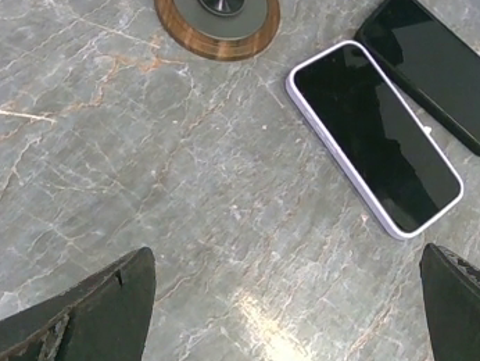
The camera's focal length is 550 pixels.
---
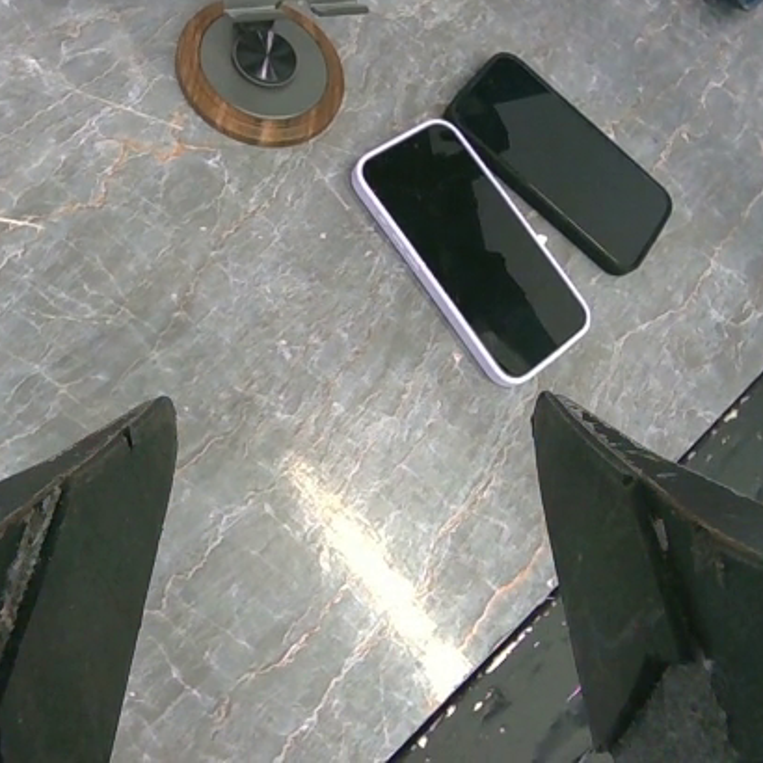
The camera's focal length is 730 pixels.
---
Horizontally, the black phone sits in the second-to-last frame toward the right.
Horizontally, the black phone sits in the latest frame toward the right.
